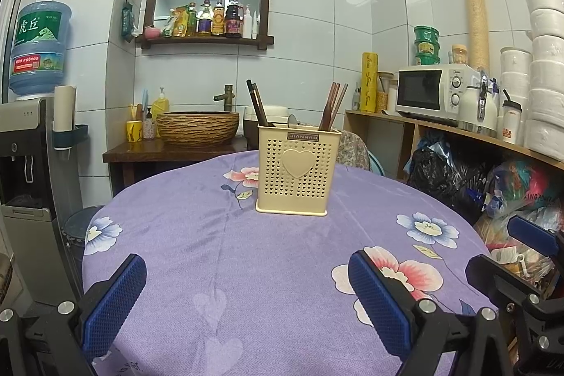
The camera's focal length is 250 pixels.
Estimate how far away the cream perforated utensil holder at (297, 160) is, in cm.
43.9
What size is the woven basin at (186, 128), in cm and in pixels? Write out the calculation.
True size ≈ 34.2 cm
Opposite edges: (158, 129), (236, 129)
Size in the image = 236 - 158 = 78 px
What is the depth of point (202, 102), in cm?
135.1
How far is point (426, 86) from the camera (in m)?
0.869
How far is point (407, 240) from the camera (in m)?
0.358
